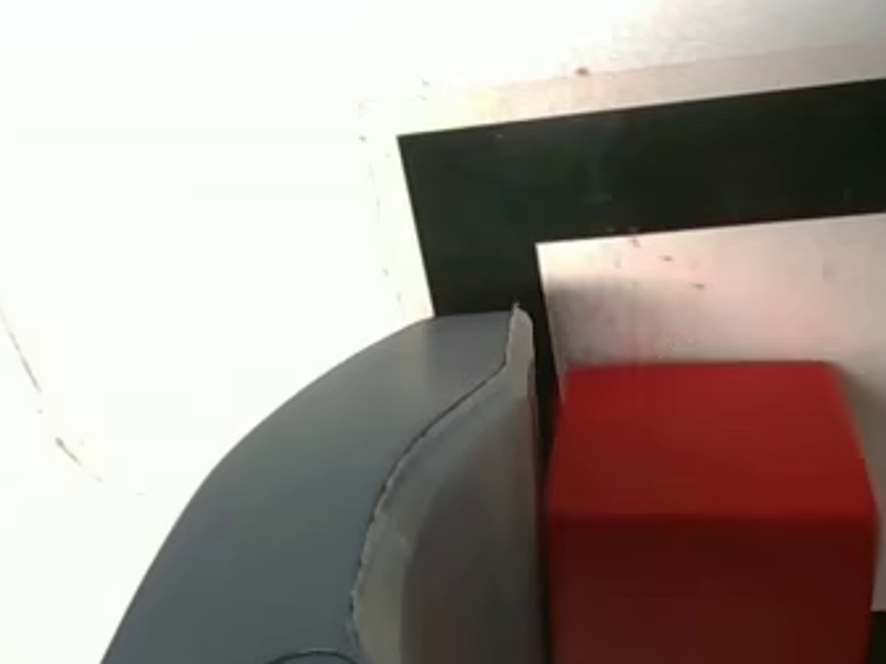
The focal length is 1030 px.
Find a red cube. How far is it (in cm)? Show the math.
Position in the image: (713, 509)
Edge pixels: (549, 545), (876, 545)
Size in pixels = 876 - 549 = 327 px
True size ≈ 3.8 cm
Depth = focal length × true size / size in pixels = 1030 × 3.8 / 327 = 12.0 cm
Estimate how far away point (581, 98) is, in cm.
14.3
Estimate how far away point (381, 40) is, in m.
0.144
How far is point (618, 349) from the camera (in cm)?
16.1
